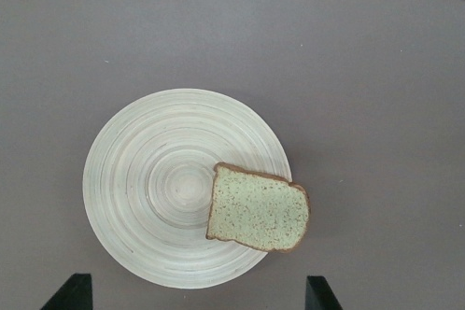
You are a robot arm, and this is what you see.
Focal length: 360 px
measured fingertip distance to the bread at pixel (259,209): 13.9 in.
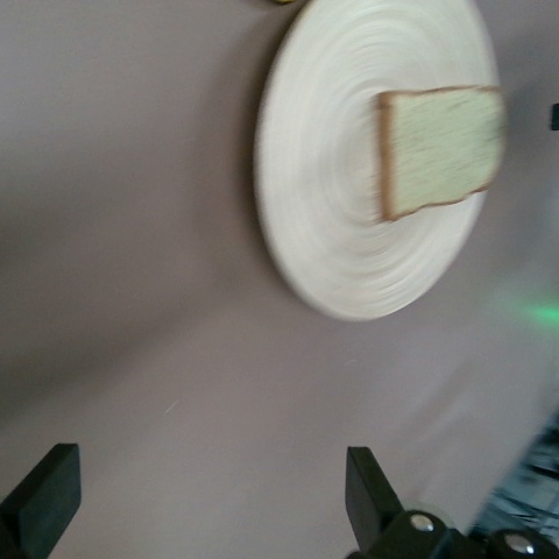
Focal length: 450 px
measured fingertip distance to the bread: 15.1 in.
